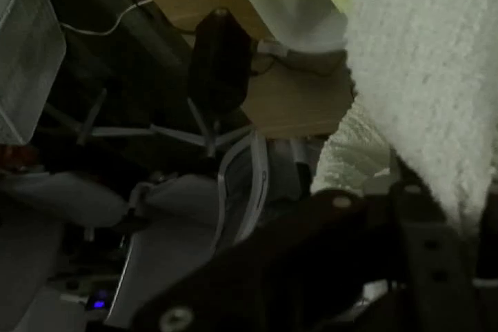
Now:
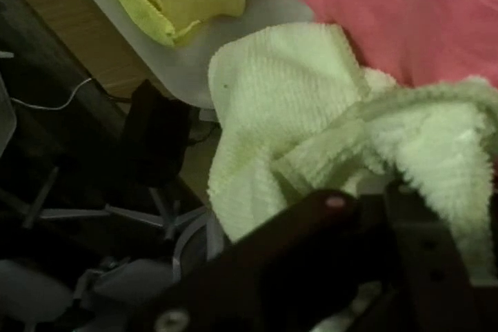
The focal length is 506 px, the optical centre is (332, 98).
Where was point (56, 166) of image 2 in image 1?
[104, 88]
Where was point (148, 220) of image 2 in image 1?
[191, 139]
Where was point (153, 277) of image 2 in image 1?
[200, 191]
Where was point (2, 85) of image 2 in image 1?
[52, 11]
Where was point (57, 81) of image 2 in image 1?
[103, 8]
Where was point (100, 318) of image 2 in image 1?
[152, 226]
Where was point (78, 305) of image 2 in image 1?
[133, 213]
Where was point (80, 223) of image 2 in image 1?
[127, 141]
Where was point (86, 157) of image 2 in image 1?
[131, 79]
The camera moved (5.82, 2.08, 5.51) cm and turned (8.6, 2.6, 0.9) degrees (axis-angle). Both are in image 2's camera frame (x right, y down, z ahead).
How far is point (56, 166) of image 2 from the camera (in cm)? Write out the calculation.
Same point in image 1: (104, 88)
Lens distortion: small
With the camera's turn undone = (104, 88) rotated by (-8.6, -2.6, -0.9) degrees = (74, 169)
Disparity in x = 74 - 56 = 18 px
Pixels from centre = 74 - 332 = -258 px
Depth = (focal length · move right - pixels from centre · move ahead) / disparity = (506 · 5.82 - (-258) · 5.51) / 18 = (2944.92 - (-1421.58)) / 18 = 4366.5 / 18 = 242.6 cm
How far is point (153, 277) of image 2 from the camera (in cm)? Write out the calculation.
Same point in image 1: (200, 191)
Lens distortion: small
With the camera's turn undone = (200, 191) rotated by (-8.6, -2.6, -0.9) degrees = (171, 277)
Disparity in x = 171 - 153 = 18 px
Pixels from centre = 171 - 332 = -161 px
Depth = (focal length · move right - pixels from centre · move ahead) / disparity = (506 · 5.82 - (-161) · 5.51) / 18 = (2944.92 - (-887.11)) / 18 = 3832.03 / 18 = 212.9 cm
